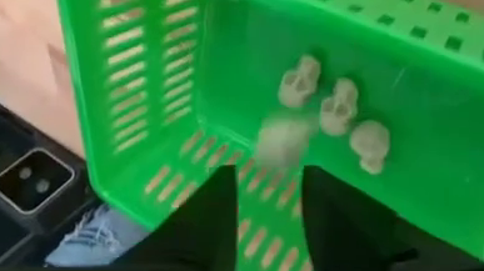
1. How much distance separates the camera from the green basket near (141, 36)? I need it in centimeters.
14.0 centimetres
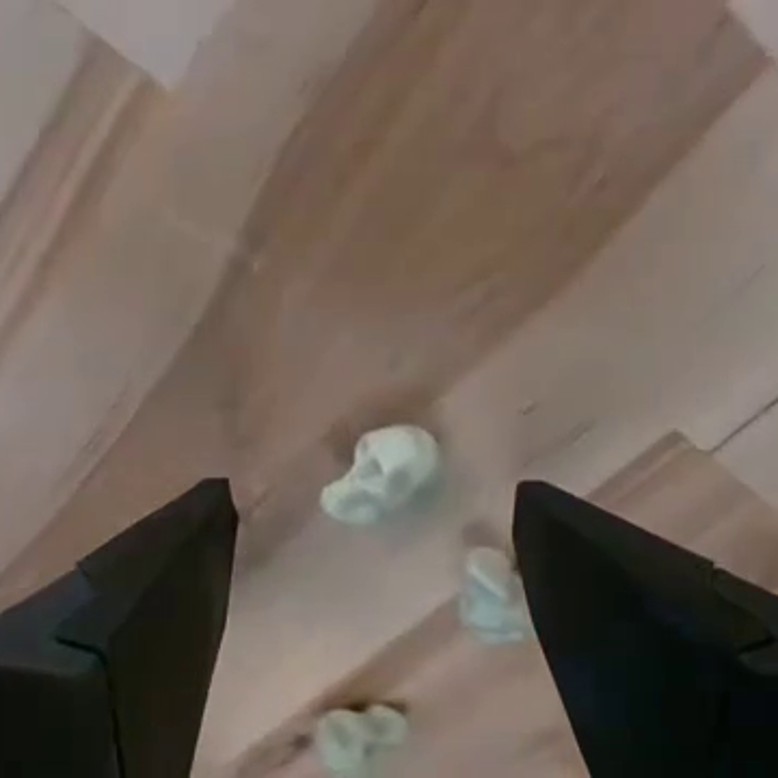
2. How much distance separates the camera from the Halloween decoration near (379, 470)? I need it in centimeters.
11.9 centimetres
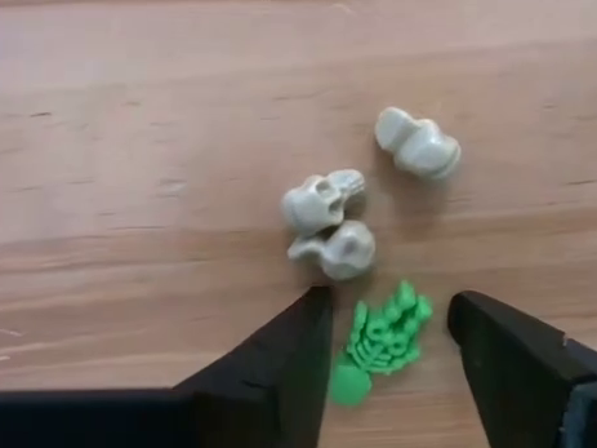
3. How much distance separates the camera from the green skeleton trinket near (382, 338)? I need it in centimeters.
10.1 centimetres
